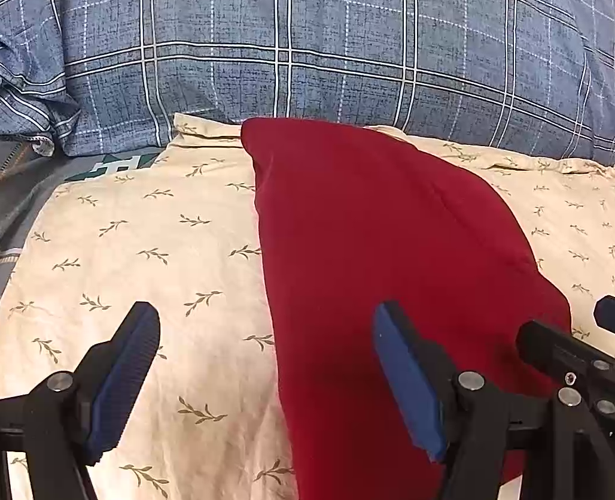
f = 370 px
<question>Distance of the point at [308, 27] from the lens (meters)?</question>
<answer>approximately 0.333 meters</answer>
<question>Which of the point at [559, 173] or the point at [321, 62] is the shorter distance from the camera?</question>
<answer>the point at [321, 62]</answer>
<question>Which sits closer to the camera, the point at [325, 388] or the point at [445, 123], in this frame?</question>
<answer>the point at [325, 388]</answer>
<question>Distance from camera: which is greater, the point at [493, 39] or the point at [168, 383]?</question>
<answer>the point at [493, 39]</answer>
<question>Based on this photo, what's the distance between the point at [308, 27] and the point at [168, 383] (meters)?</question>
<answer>approximately 0.348 meters</answer>
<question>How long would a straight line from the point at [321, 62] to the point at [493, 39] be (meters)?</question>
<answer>approximately 0.230 meters</answer>
